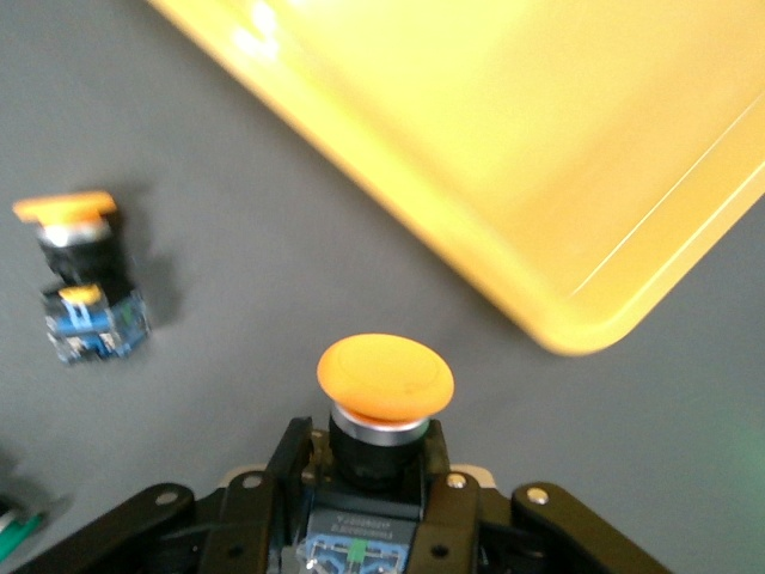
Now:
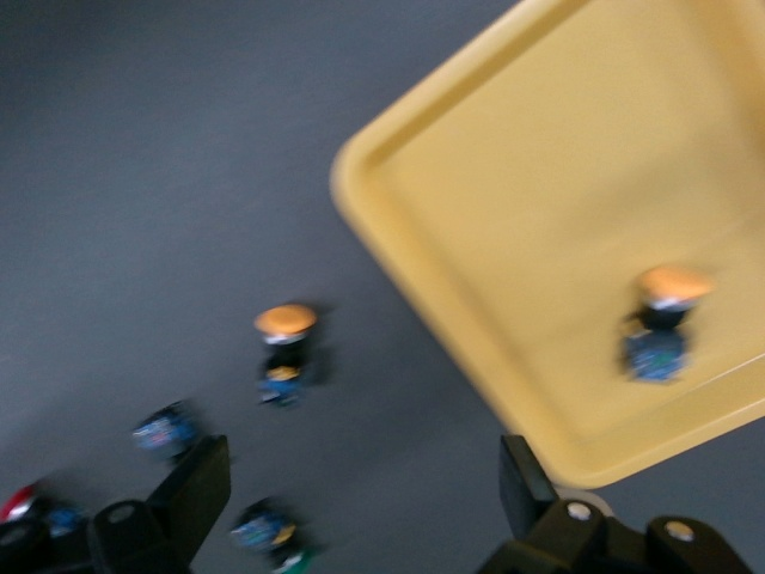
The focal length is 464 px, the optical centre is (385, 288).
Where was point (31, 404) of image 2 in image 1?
out of view
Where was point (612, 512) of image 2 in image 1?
[632, 394]
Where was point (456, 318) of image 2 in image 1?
[337, 120]
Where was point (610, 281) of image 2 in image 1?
[542, 36]
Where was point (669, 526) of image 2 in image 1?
on the gripper
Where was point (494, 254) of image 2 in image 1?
[371, 27]
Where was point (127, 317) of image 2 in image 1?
out of view
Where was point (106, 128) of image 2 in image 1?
out of view
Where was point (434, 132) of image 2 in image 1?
out of view
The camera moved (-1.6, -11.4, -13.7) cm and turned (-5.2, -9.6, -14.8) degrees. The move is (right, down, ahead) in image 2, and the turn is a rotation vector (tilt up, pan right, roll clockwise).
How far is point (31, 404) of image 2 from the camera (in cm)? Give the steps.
Match in image 1: out of view, so can't triangulate
Depth by eye: about 45.1 cm
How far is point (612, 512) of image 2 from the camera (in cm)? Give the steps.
Match in image 1: (632, 394)
Lens distortion: small
Without the rotation = (632, 394) rotated by (5.2, 9.6, 14.8) degrees = (699, 434)
Disparity in x = 699 - 612 = 87 px
Pixels from centre = 699 - 385 = 314 px
Depth = (focal length * move right - pixels from centre * move ahead) / disparity = (464 * (-1.6) - 314 * (-13.7)) / 87 = (-742.4 - (-4301.8)) / 87 = 3559.4 / 87 = 40.9 cm
